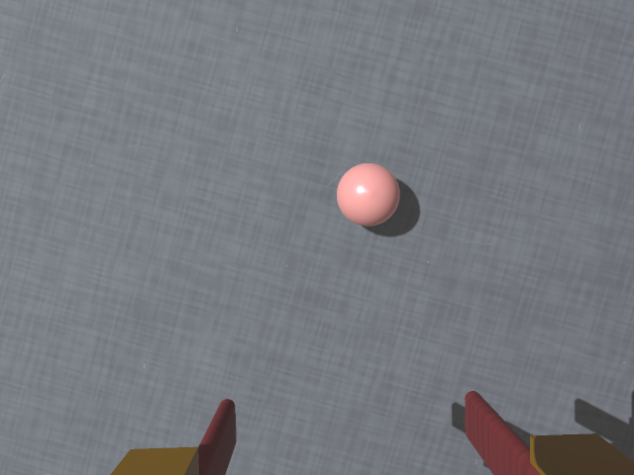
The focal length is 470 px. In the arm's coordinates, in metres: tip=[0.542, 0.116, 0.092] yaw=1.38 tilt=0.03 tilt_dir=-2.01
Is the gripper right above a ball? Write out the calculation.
Ball: at (368, 194)
Going straight down, the gripper lands at: (336, 311)
Gap right in the image ≈ 0.020 m
Gap up in the image ≈ 0.077 m
Image right, in the arm's axes = (cos(yaw), sin(yaw)) = (cos(1.38), sin(1.38)) = (0.190, 0.982)
Image up, in the arm's axes = (-sin(yaw), cos(yaw)) = (-0.982, 0.190)
Move = gap right * image right + gap up * image up = 0.020 * (0.190, 0.982) + 0.077 * (-0.982, 0.190) = (-0.072, 0.034) m
New position = tip + move = (0.542, 0.116) + (-0.072, 0.034) = (0.470, 0.150) m
Length of the move = sqrt((-0.072)^2 + 0.034^2) = 0.080 m
Lined up (within 0.02 m)? 0.080 >= 0.02, so no
